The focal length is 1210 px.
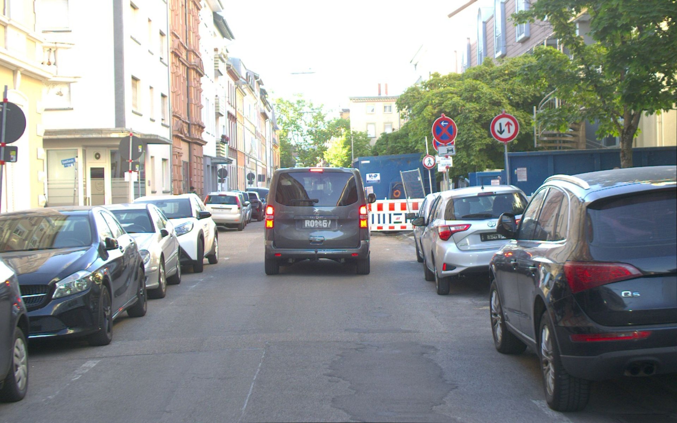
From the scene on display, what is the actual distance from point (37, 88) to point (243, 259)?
19.8 feet

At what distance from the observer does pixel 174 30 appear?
52849mm

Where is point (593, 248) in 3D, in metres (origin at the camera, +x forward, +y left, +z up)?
(7.83, -1.67, -0.27)

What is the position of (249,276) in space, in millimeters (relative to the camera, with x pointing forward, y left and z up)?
(21169, 1525, -1206)

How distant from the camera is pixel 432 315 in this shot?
14.7m

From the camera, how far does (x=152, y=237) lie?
17.9 metres

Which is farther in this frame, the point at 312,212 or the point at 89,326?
the point at 312,212

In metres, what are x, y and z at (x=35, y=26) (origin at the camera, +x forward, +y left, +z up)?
(26.24, 6.52, 3.90)

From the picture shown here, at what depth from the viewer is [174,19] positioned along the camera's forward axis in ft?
175

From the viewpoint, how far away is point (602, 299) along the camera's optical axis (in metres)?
7.96

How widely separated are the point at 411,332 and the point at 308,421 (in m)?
5.12

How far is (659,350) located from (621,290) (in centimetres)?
45

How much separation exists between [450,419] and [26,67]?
1927cm

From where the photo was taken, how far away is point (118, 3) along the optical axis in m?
42.2

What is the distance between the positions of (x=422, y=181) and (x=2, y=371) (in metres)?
32.2

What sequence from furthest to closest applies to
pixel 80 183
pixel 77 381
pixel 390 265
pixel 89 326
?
1. pixel 80 183
2. pixel 390 265
3. pixel 89 326
4. pixel 77 381

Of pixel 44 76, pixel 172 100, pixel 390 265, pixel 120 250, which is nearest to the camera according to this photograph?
pixel 120 250

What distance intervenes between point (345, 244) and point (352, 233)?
0.78 ft

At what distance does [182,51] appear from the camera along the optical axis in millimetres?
54738

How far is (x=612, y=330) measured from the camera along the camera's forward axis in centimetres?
771

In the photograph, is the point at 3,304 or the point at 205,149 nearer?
the point at 3,304

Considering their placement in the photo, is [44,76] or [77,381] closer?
[77,381]

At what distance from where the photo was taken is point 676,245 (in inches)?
304
